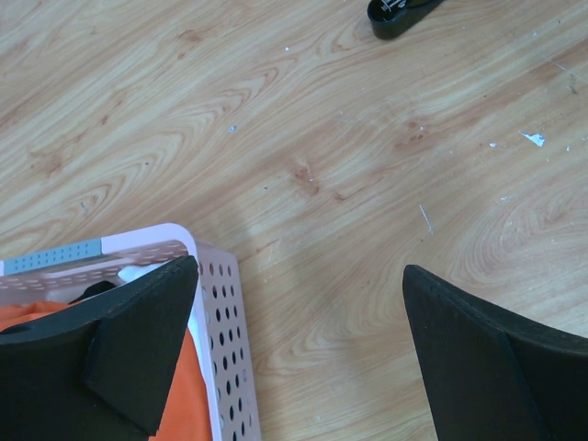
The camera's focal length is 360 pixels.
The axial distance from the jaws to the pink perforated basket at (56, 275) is 5.2 cm.
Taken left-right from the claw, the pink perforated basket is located 17.7 cm left.
